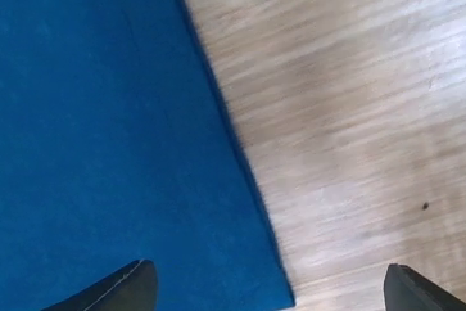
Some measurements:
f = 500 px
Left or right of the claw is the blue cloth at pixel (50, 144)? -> left
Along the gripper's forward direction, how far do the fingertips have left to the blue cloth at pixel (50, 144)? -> 6.0 centimeters
